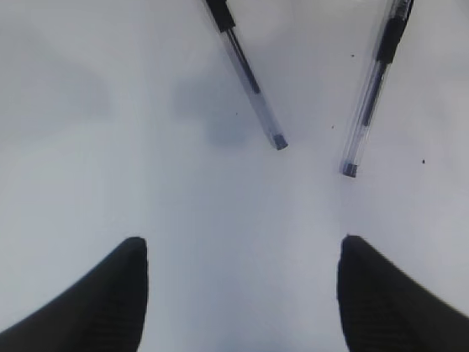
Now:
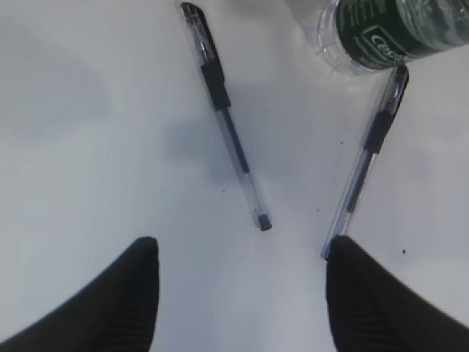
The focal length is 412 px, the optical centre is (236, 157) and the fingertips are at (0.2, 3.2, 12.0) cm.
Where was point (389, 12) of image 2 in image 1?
out of view
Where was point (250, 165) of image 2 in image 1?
[260, 86]
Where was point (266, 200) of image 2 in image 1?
[279, 119]
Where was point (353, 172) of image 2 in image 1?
[366, 85]
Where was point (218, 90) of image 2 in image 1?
[220, 11]
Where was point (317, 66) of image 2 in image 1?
out of view
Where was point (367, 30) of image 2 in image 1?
out of view
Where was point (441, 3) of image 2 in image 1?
out of view
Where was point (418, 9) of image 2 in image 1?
out of view
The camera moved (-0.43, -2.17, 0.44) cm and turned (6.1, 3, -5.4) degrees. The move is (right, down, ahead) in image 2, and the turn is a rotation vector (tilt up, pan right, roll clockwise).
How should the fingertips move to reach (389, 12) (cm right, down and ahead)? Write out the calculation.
Match in image 1: out of view, so can't triangulate
Depth ≈ 21.7 cm
Right of the camera = (x − centre x) × depth ÷ focal length = (389 − 236) × 21.7 ÷ 412 = 8.1 cm
Down from the camera = (y − centre y) × depth ÷ focal length = (12 − 157) × 21.7 ÷ 412 = -7.6 cm
From the fingertips = (right, down, depth) − fingertips = (8.1, -7.6, 21.7) − (0.2, 3.2, 12.0) = (7.9, -10.8, 9.7) cm
If I closed now, would that point be between the fingertips? no
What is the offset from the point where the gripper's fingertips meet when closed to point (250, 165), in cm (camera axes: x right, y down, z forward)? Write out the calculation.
Match in image 1: (260, 86)
Lens distortion: small
With the camera's turn undone = (260, 86) rotated by (-6.1, -3, 5.4) degrees = (243, 132)
Parallax in y = 132 − 165 = -33 px
Pixels from centre = 132 − 157 = -25 px
Depth = (focal length × move down − pixels from centre × move ahead) ÷ parallax = (412 × (-2.17) − (-25) × 0.44) ÷ (-33) = (-894.04 − (-11)) ÷ (-33) = -883.04 ÷ (-33) = 26.8 cm
Right of the camera = (x − centre x) × depth ÷ focal length = (250 − 236) × 26.8 ÷ 412 = 0.9 cm
Down from the camera = (y − centre y) × depth ÷ focal length = (165 − 157) × 26.8 ÷ 412 = 0.5 cm
From the fingertips = (right, down, depth) − fingertips = (0.9, 0.5, 26.8) − (0.2, 3.2, 12.0) = (0.7, -2.7, 14.8) cm
If I closed now, would that point be between the fingertips? no
